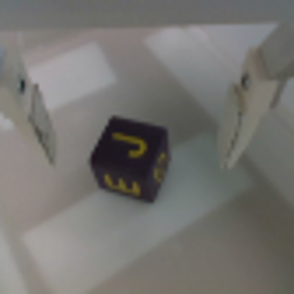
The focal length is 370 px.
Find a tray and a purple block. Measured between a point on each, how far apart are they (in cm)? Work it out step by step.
Tray: at (194, 246), depth: about 21.8 cm
Purple block: at (131, 162), depth: about 20.8 cm
Offset across the image: about 6.2 cm
Depth offset = 21.8 - 20.8 = 1.0 cm
Total distance = sqrt(offset across the image^2 + depth offset^2) = sqrt(6.2^2 + 1.0^2) = 6.3 cm
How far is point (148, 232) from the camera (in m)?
0.22
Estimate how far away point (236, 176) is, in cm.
24.2
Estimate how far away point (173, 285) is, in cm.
20.6
